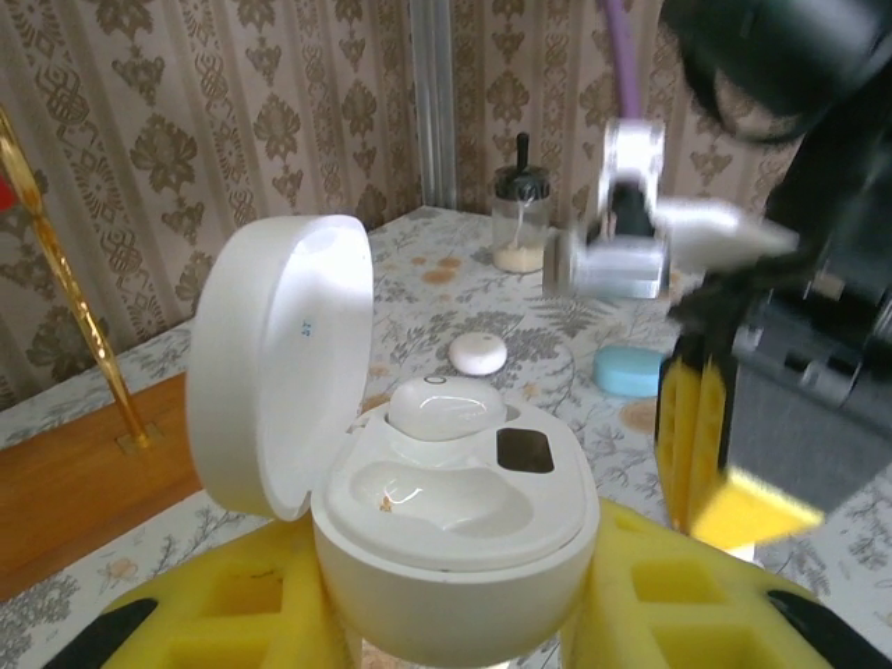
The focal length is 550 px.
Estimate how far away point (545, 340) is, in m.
0.50
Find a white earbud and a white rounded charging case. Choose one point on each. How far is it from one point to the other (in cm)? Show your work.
White earbud: at (432, 407), depth ≈ 8.5 cm
White rounded charging case: at (456, 542), depth ≈ 6.0 cm
Offset across the image ≈ 1.2 cm
Depth offset = 8.5 − 6.0 = 2.5 cm
Total distance = √(offset across the image² + depth offset²) = √(1.2² + 2.5²) = 2.8 cm
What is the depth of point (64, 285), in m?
0.33
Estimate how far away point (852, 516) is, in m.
0.32
